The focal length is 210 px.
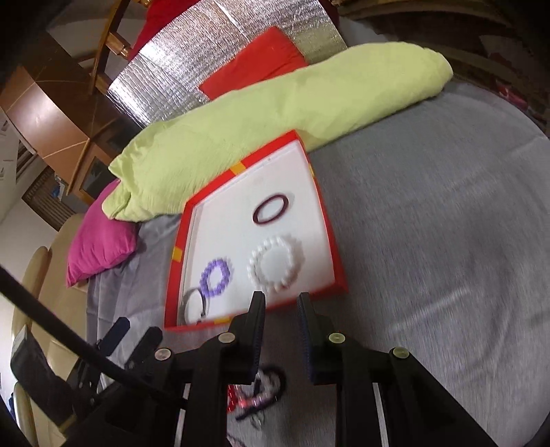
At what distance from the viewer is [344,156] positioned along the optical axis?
0.902 feet

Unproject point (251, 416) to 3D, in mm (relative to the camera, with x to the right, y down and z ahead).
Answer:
(-27, 173, 156)

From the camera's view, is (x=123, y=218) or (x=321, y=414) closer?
(x=321, y=414)

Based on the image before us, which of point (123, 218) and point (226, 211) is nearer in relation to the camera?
point (226, 211)

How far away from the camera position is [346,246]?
202mm

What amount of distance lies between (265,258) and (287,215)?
0.06 meters

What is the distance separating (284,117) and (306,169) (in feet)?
0.35

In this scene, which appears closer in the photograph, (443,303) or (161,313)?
(443,303)

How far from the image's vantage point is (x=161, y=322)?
312 millimetres

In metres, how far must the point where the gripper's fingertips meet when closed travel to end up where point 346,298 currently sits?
0.08

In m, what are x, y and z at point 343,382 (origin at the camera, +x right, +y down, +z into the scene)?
(0.021, 0.046, 0.056)

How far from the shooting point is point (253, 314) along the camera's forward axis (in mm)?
100

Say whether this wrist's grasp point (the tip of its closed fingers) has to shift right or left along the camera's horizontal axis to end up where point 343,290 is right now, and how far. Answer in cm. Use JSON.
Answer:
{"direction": "right", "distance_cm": 5.4}

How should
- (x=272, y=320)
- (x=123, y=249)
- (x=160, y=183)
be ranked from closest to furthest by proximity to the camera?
1. (x=272, y=320)
2. (x=160, y=183)
3. (x=123, y=249)

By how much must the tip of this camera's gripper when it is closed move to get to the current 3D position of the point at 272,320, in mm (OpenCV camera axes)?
(-8, 43, 76)

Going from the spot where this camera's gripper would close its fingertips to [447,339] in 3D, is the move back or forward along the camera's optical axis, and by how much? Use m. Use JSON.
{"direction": "back", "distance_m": 0.020}

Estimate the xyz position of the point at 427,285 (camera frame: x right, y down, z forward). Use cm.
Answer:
(12.3, 3.5, 14.1)

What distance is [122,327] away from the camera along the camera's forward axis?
0.590ft

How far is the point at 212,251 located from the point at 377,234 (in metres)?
0.23

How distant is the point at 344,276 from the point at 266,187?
0.618ft

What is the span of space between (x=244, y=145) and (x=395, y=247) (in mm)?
291

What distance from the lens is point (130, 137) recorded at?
76.7cm

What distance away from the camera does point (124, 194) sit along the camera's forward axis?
0.43 metres

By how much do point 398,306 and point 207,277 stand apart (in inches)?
9.83

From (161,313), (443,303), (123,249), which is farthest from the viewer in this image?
(123,249)

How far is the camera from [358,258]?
190mm

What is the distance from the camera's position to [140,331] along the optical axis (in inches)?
13.38
